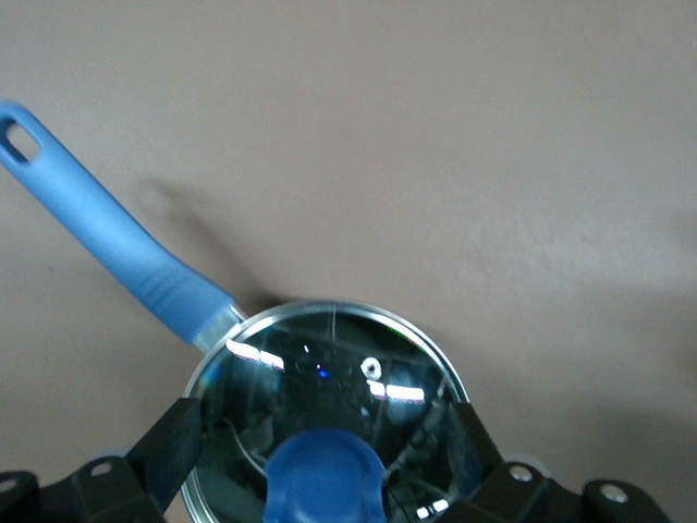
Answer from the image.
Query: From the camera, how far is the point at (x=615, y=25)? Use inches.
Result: around 13.0 inches
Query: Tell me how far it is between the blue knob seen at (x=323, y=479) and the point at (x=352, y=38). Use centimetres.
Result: around 30.3 centimetres
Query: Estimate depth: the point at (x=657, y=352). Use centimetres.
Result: around 33.4 centimetres
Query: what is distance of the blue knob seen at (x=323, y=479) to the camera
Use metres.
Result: around 0.189 metres
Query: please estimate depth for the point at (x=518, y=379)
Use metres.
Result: around 0.329 metres
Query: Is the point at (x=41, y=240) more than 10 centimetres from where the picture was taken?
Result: yes
